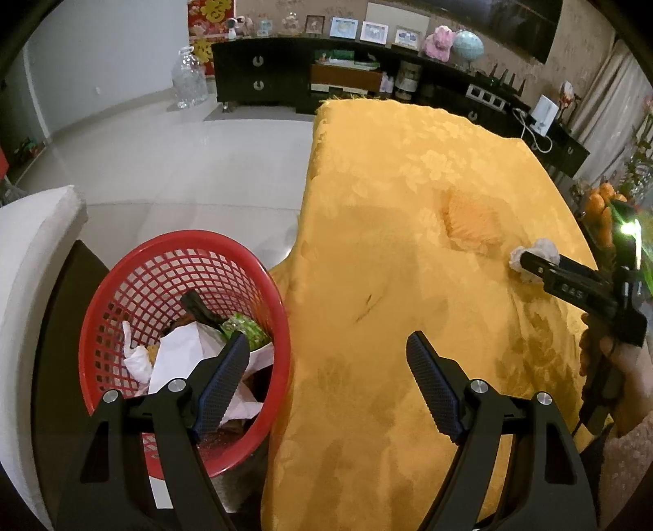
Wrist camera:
### camera to the surface at [260, 103] distance pls
a. 54.1 centimeters
b. 255.6 centimeters
c. 117.6 centimeters
c

### How much deeper does the surface at [491, 269] sit in the image than the surface at [451, 416]?
a. 6.7 centimeters
b. 10.7 centimeters
c. 4.2 centimeters
d. 17.1 centimeters
d

### Q: distance between the surface at [147, 221] and the surface at [300, 331]?
a. 157.4 centimeters
b. 83.1 centimeters
b

### How far is the surface at [260, 103] away from the surface at [400, 357]?
a. 149.5 centimeters
b. 1086.7 centimeters
c. 289.5 centimeters
d. 560.9 centimeters
a

### Find the depth of the surface at [400, 357].
a. 54.0 centimeters
b. 10.4 centimeters
c. 31.2 centimeters
d. 18.0 centimeters
d

### What depth does the camera see the surface at [300, 331] at?
a. 8.5 centimeters
b. 18.4 centimeters
b

### Tell me the distance between the camera and the surface at [147, 221].
a. 134.5 centimeters
b. 70.9 centimeters
c. 255.0 centimeters
d. 37.4 centimeters
b

